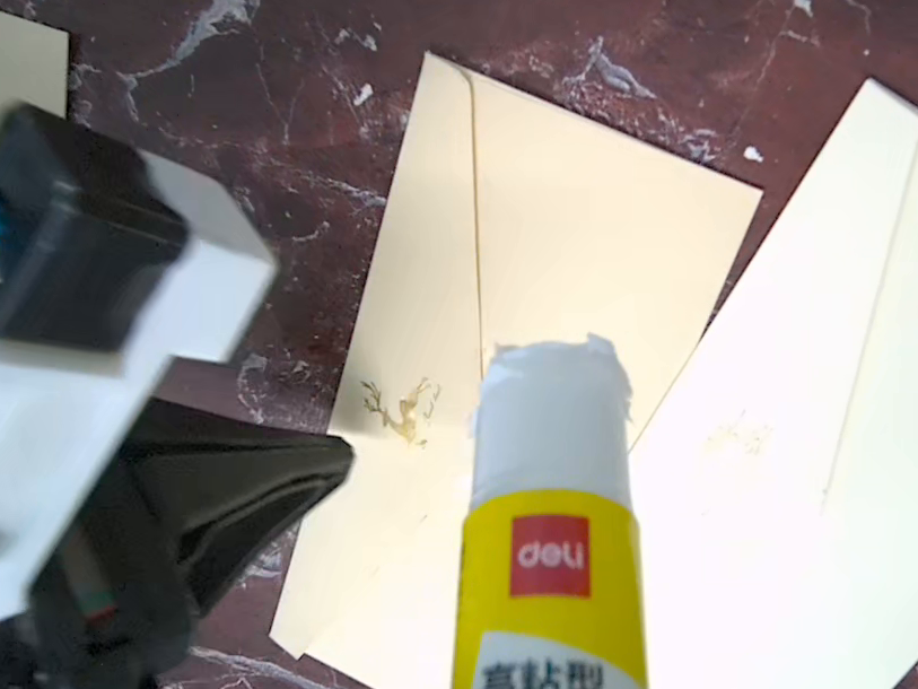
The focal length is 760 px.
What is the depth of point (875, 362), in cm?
22.7
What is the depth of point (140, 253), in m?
0.14
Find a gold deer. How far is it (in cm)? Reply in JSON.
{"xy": [407, 416], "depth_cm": 27.2}
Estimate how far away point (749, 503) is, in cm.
24.7
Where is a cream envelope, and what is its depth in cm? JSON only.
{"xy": [550, 232], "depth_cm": 24.3}
